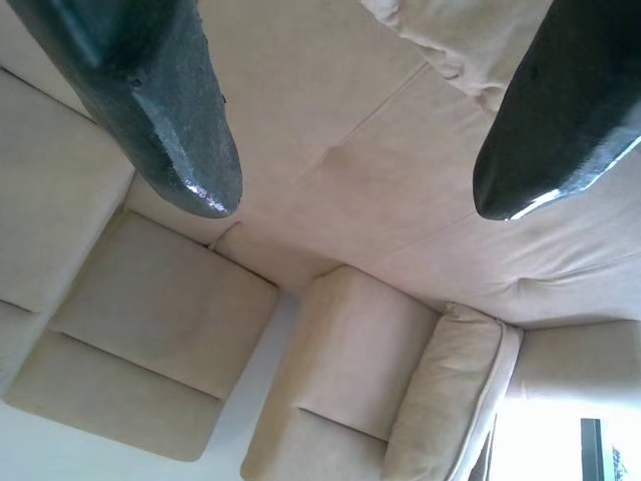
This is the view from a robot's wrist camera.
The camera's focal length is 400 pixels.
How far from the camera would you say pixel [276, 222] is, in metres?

around 0.951m

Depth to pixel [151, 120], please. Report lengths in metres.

around 0.060m

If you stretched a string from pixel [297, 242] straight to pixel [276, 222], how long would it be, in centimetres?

around 8.3cm

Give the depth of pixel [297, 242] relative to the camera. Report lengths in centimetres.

around 100.3cm

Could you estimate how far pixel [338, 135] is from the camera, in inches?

around 26.4in

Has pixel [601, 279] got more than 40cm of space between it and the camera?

yep

